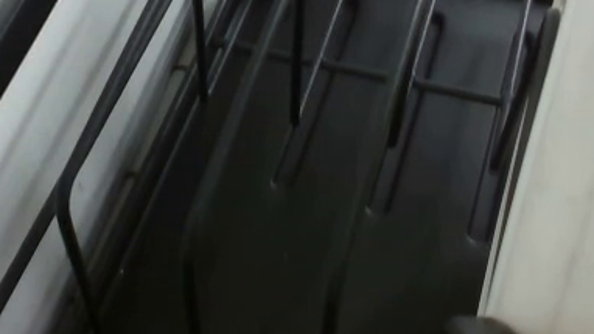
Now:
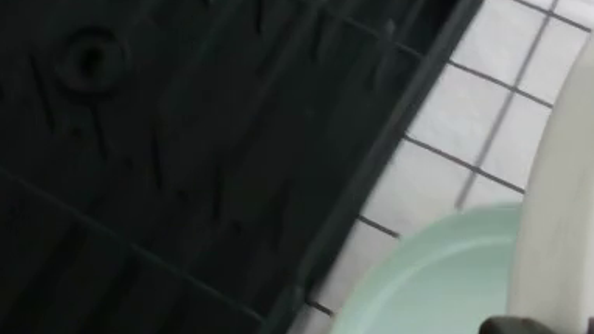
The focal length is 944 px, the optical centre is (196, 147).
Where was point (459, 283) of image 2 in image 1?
out of view
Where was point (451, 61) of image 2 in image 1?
out of view
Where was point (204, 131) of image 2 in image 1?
out of view
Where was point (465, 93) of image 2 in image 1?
out of view
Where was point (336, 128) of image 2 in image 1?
out of view
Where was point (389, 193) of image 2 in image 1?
out of view
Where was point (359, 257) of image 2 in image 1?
out of view
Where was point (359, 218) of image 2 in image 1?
out of view
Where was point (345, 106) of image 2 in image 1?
out of view
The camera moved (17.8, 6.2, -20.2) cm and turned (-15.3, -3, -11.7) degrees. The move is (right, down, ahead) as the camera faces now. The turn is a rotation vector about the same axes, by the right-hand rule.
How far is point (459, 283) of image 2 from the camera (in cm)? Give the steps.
In image 1: out of view, so can't triangulate
Estimated depth ≈ 39.8 cm
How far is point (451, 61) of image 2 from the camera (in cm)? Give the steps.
In image 1: out of view, so can't triangulate
Estimated depth ≈ 46.5 cm
